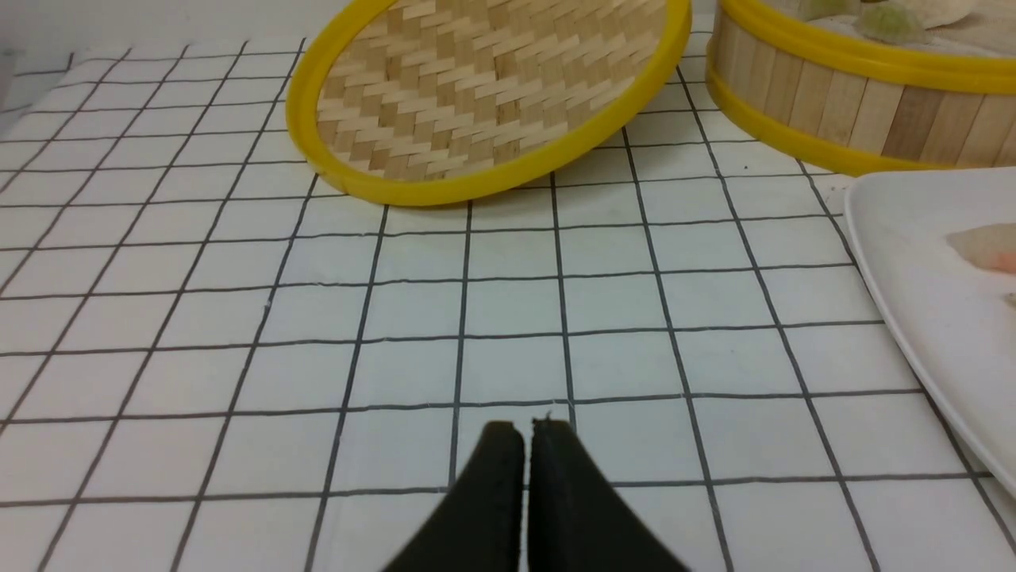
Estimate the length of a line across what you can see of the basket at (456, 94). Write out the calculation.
Actual span ≈ 20.0 cm
Edge pixels: (286, 102), (648, 102)
Span in the image = 648 - 286 = 362 px
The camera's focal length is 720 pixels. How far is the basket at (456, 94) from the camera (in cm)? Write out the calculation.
Depth = focal length * actual span / span in the image = 720 * 20.0 / 362 = 39.8 cm
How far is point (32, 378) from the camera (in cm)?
31.2
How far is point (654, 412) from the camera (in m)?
0.286
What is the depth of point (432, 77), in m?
0.429
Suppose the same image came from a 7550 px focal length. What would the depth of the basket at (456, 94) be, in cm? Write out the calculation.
Depth = focal length * actual span / span in the image = 7550 * 20.0 / 362 = 417.1 cm
